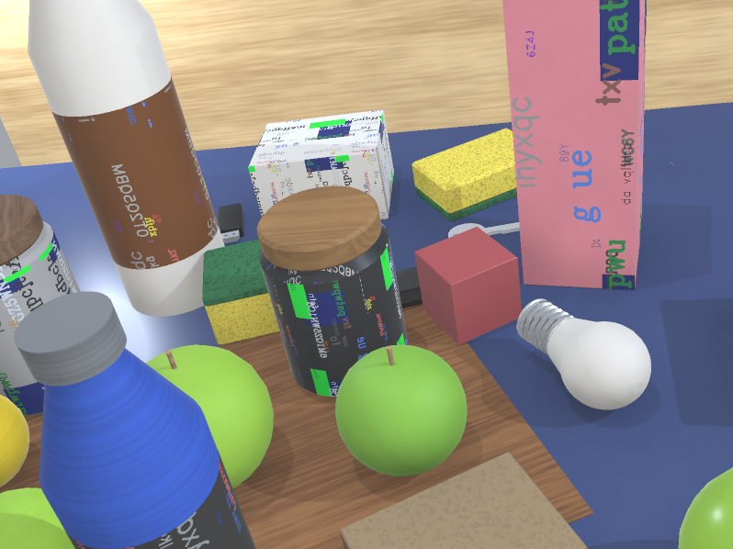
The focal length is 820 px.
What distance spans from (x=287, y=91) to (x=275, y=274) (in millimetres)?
543

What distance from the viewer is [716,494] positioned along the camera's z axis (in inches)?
11.68

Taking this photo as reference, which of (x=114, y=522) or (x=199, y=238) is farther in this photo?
(x=199, y=238)

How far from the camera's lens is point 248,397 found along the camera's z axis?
0.394 metres

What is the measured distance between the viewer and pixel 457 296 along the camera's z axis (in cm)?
46.6

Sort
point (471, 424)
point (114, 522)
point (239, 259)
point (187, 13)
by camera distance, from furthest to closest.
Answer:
point (187, 13) > point (239, 259) > point (471, 424) > point (114, 522)

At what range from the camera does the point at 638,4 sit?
403 mm

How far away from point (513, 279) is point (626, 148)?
97 mm

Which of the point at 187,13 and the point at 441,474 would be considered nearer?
the point at 441,474

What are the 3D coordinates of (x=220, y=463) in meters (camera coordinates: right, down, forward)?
(-0.052, 0.067, 0.290)

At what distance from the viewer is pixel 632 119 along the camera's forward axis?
0.438 m

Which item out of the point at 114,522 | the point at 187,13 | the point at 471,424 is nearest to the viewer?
the point at 114,522

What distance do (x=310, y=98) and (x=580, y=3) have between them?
21.49 inches

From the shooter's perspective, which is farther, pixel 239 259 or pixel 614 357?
pixel 239 259

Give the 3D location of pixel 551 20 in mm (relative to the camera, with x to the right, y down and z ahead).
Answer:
(95, -131, 421)

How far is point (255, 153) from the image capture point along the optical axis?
62.1cm

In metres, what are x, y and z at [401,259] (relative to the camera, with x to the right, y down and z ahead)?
(0.025, -0.011, 0.572)

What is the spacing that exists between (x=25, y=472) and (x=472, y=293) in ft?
0.891

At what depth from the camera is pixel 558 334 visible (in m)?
0.426

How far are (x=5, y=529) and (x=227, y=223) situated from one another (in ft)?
1.080

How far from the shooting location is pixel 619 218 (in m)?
0.475

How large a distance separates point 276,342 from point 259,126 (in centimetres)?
49.4

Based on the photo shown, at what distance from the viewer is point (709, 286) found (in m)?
0.491
